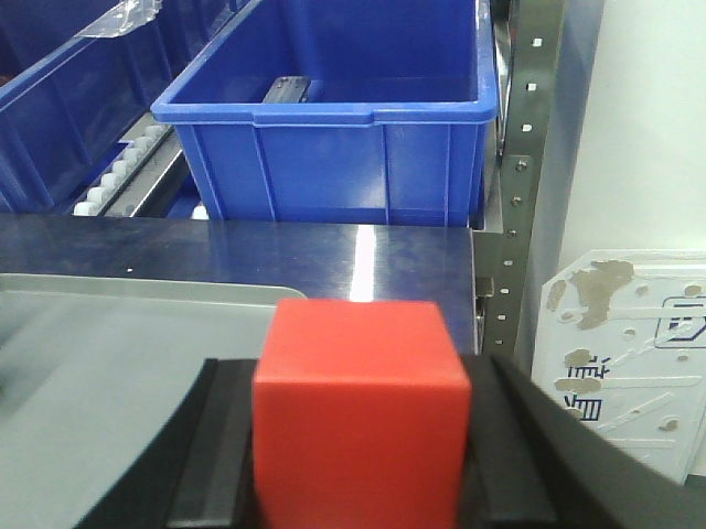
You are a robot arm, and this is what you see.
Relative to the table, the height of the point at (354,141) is 10 cm.
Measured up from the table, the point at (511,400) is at 22 cm.
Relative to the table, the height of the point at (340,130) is 11 cm.
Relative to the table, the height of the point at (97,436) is 0 cm.
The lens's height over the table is 30 cm.
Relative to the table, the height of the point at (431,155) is 9 cm.
